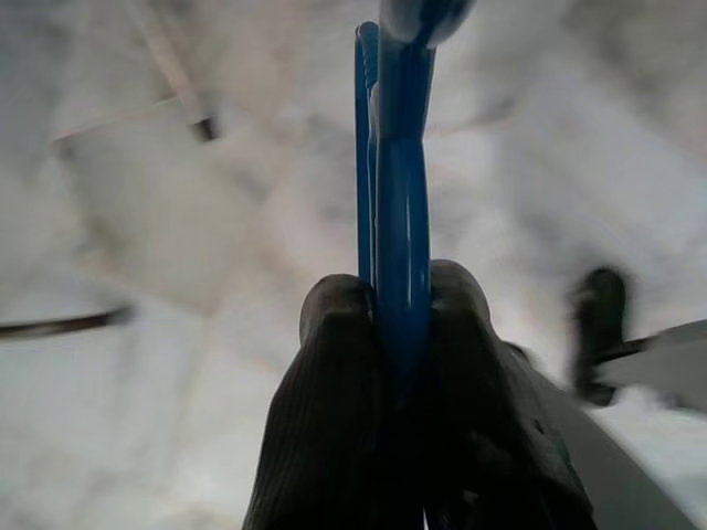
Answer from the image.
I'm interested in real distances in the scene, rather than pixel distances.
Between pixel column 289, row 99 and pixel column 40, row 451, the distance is 71.7 cm.
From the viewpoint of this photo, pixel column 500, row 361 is 6.4 cm away.
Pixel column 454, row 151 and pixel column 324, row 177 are 18.1 cm apart.
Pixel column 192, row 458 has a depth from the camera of 68.3 cm.
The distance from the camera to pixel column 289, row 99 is 61.9 cm.
